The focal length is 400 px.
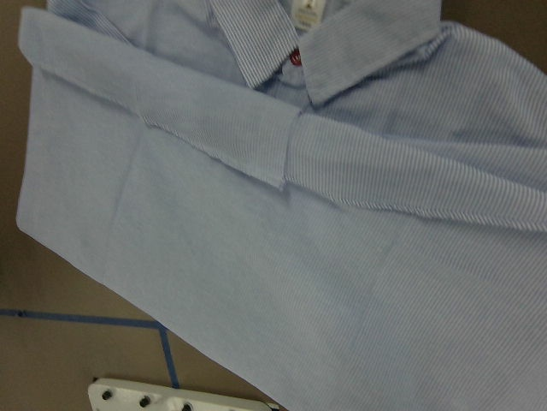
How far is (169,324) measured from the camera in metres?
0.418

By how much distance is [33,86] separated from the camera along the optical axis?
41.6 centimetres

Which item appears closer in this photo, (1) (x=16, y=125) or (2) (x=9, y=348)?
(1) (x=16, y=125)

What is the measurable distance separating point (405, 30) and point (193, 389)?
0.415 meters

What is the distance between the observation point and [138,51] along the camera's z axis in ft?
1.151

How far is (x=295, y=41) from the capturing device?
0.308 meters

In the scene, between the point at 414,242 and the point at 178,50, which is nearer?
the point at 414,242

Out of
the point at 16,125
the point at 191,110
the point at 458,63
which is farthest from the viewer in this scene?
the point at 16,125

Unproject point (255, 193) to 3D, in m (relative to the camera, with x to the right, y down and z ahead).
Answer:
(-0.017, -0.010, 0.345)

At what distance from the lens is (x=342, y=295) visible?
0.338m

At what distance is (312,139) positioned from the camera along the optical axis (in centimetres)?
30.1

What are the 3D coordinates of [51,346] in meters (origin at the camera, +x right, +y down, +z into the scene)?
(-0.297, 0.189, 0.525)

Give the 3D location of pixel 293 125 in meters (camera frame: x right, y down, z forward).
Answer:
(0.015, -0.062, 0.309)

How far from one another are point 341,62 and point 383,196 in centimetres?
10.7

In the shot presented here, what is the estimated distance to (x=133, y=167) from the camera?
1.276ft

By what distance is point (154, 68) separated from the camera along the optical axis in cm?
34.9

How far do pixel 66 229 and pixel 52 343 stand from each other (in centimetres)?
18.5

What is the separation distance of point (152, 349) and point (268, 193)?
0.820 feet

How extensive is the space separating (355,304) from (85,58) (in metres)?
0.331

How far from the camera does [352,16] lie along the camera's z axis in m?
0.292

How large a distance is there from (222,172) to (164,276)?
132 millimetres

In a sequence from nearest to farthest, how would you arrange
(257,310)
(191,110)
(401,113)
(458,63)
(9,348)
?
1. (458,63)
2. (401,113)
3. (191,110)
4. (257,310)
5. (9,348)
